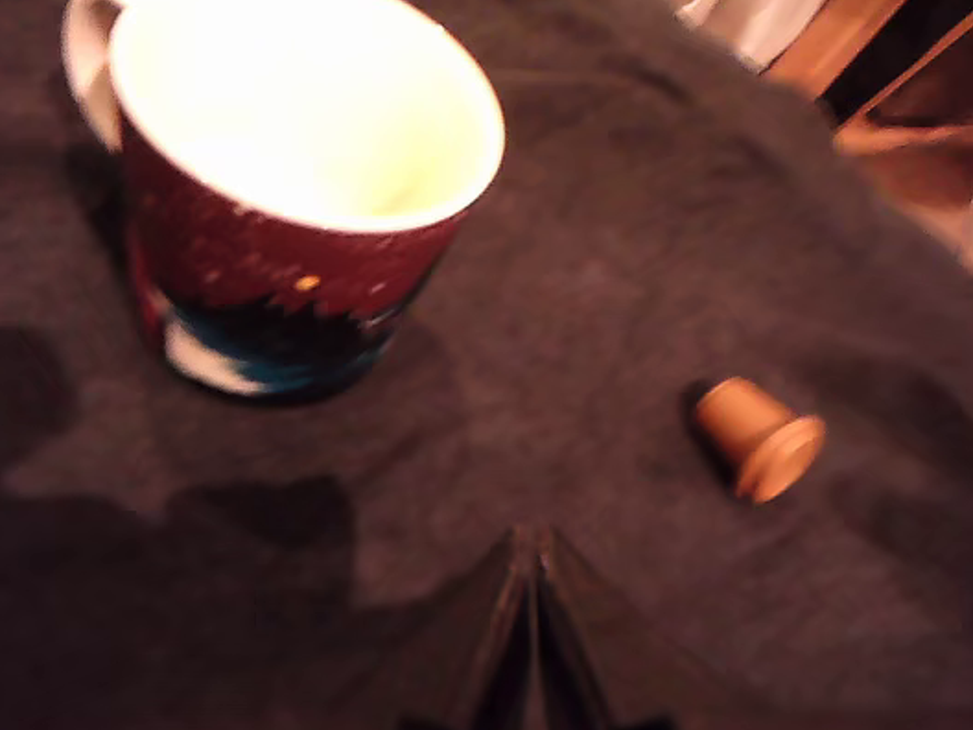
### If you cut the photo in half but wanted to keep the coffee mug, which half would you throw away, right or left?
Right

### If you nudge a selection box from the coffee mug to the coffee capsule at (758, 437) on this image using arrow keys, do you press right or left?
Right

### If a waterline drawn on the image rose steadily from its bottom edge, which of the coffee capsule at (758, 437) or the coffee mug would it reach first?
The coffee capsule

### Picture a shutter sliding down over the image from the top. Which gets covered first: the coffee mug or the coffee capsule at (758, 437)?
The coffee mug

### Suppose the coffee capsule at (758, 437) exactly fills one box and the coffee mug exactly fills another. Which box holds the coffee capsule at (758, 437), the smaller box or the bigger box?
The smaller box

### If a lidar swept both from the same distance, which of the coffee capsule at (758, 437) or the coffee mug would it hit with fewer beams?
The coffee capsule

